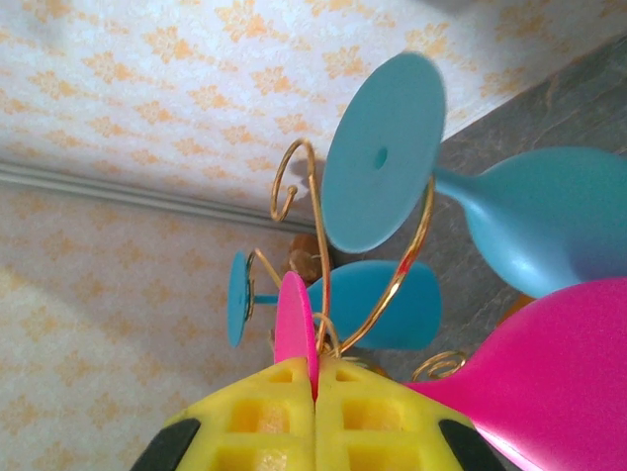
1. What's the as-the-crow-flies distance from the point at (78, 250) to the point at (117, 432)? In cm, please. Number only.
33.6
2. distance camera the point at (78, 250)
In cm, please. Number only.
72.8
3. Determine the distance from the point at (95, 221) to the point at (528, 448). In cm, please. Number only.
81.4
4. The point at (219, 33) vs the point at (528, 448): is the first one farther from the camera?
Yes.
5. Determine whether the point at (332, 256) is positioned at a distance of less than 200 cm from the camera.
Yes.
6. depth of the point at (95, 221)
In cm, please. Number only.
75.5
7. Could you estimate how far the point at (275, 49) is from the camera? In cm, please. Number only.
43.4
8. Give an estimate of the distance between the point at (219, 33) and the point at (275, 49). In cm, please. Number only.
6.3
